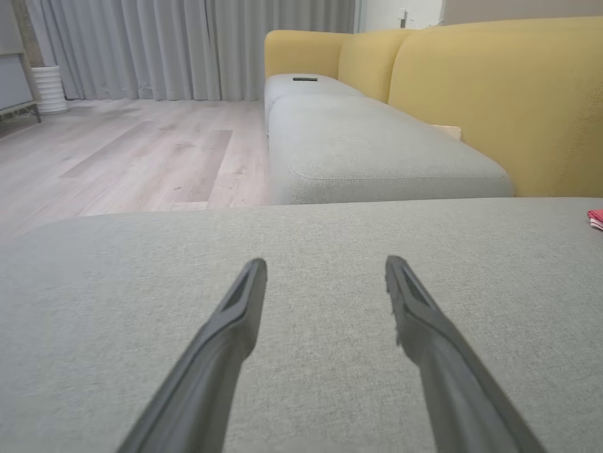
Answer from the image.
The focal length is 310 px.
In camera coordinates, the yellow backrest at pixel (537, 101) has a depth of 26.4 inches.
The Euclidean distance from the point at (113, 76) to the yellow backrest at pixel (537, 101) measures 154.5 inches.
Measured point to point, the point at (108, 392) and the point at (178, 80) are 151.8 inches apart.
